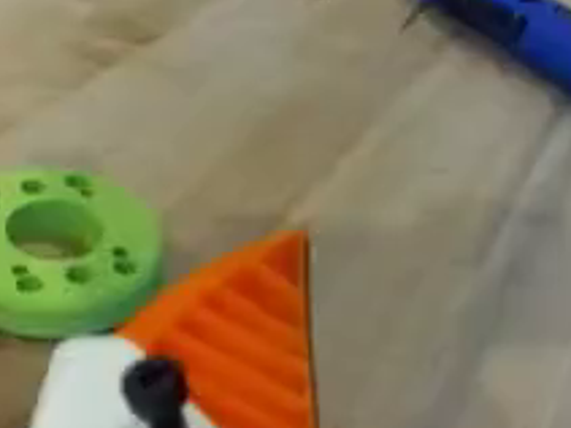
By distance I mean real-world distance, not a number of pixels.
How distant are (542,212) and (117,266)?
0.237m

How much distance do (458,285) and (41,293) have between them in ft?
0.620

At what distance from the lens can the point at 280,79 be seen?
0.569 m

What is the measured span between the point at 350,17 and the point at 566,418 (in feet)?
1.129

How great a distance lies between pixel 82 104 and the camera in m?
0.509

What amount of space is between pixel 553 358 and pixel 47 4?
0.357 m

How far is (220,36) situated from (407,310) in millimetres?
242

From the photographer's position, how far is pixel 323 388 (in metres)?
0.380

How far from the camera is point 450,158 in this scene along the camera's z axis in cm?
53.8

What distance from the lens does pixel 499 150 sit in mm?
557

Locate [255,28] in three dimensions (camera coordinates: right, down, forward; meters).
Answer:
(-0.018, -0.115, 0.616)

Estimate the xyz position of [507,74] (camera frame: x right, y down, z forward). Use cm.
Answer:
(14.4, -9.0, 63.6)

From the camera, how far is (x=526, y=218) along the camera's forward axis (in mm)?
506

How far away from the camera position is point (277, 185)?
0.486 m

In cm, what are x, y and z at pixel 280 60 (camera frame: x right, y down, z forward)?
(-0.3, -9.1, 58.7)

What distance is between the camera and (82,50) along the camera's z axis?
21.74 inches

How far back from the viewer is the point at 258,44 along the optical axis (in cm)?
60.0
